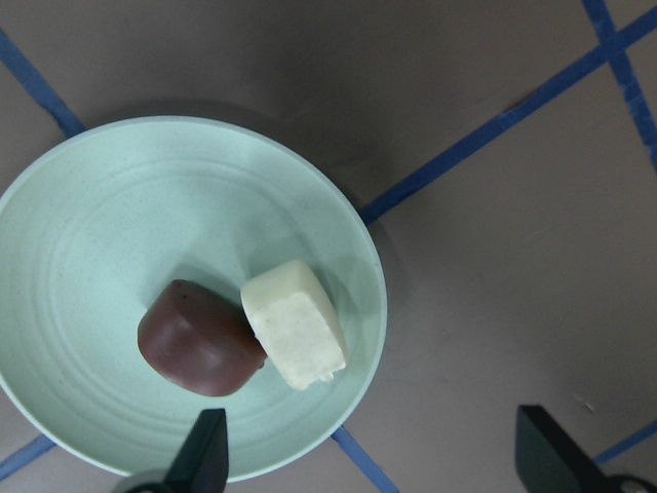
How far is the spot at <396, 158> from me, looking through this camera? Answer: 24.6 centimeters
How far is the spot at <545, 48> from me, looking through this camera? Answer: 23.5 centimeters
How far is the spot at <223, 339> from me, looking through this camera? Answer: 22.9 centimeters
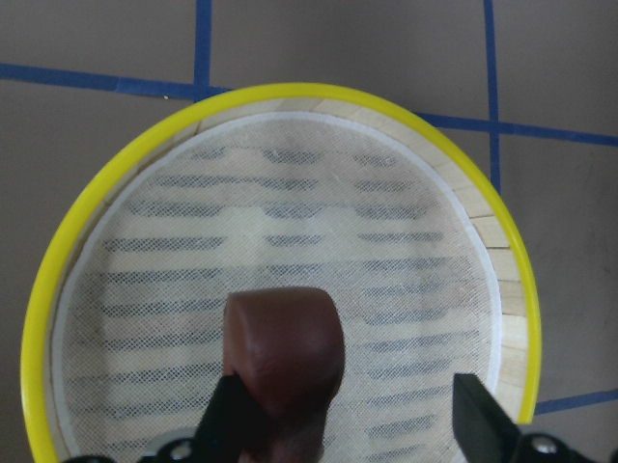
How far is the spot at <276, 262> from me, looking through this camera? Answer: 21.5 centimeters
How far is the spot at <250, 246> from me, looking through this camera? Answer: 21.1 centimeters
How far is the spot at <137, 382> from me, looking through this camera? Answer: 19.0 centimeters
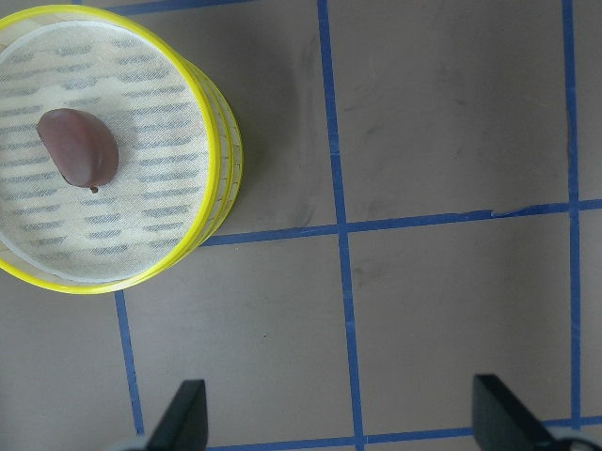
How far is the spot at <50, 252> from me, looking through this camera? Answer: 37.2 centimeters
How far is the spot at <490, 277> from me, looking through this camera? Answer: 45.7 centimeters
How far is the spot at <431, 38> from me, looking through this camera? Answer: 42.6 centimeters
